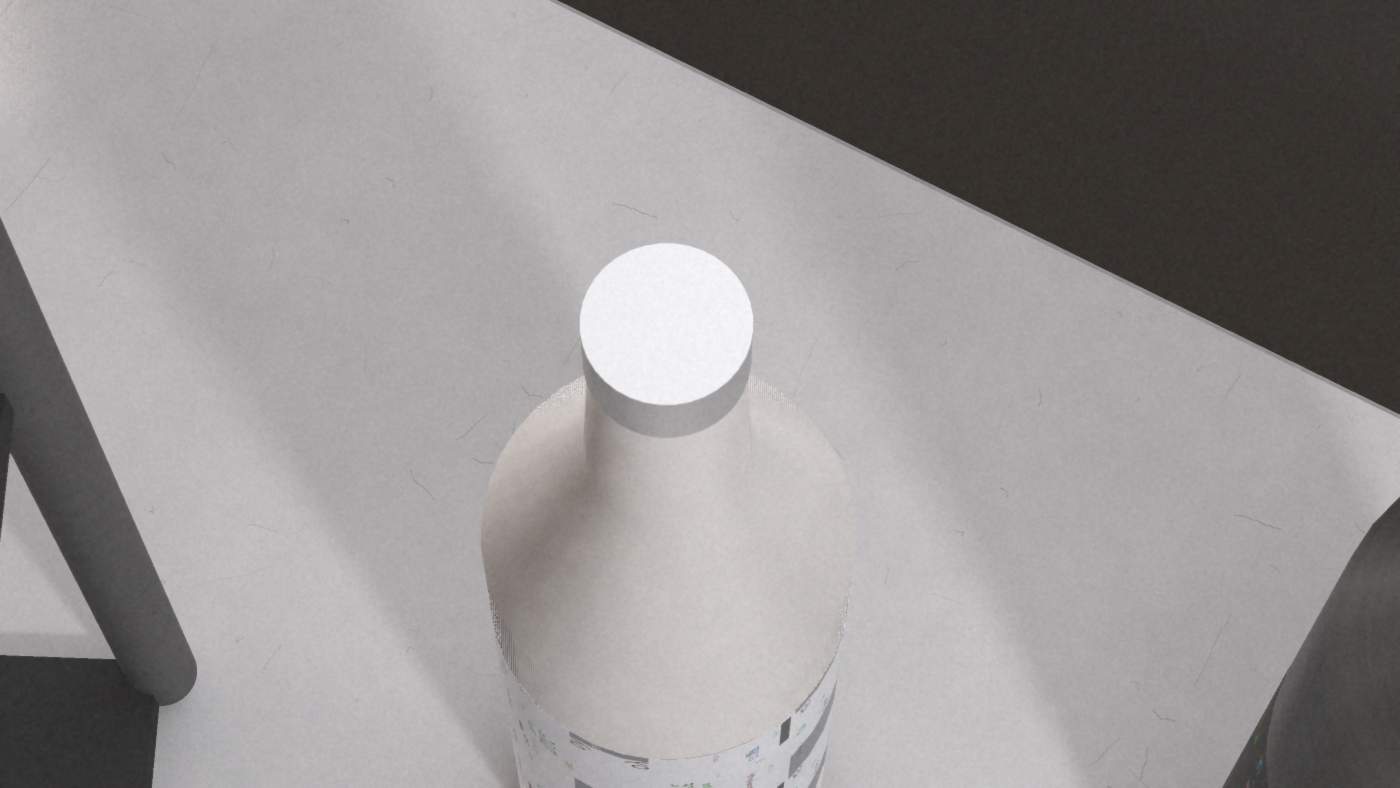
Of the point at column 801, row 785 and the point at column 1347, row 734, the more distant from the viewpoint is the point at column 801, row 785.
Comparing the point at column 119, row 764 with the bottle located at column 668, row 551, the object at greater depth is the point at column 119, row 764.
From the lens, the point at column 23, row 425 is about 29 inches away.
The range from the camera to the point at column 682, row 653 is 28 inches.
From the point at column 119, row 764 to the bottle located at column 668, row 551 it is 10 inches.
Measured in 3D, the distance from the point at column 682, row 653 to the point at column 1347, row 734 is 5 inches.
